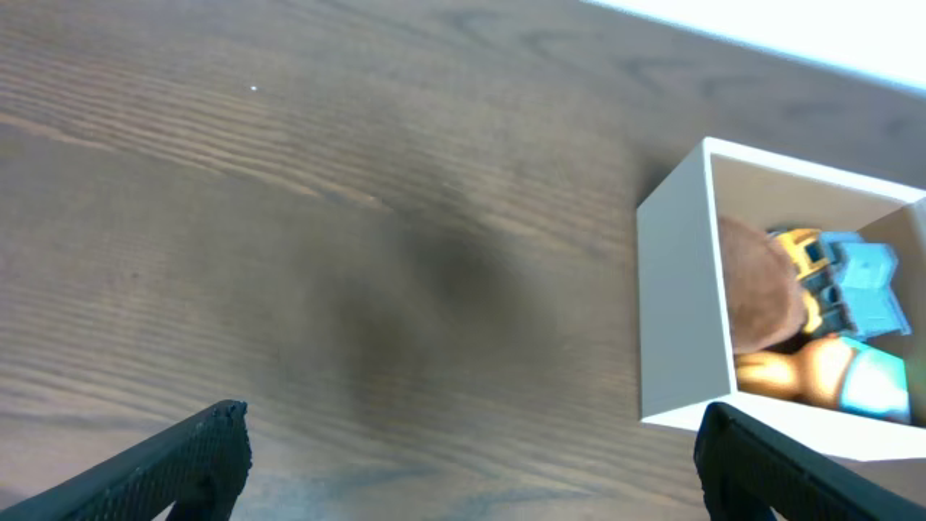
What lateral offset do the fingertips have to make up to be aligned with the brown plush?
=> 198 millimetres to the right.
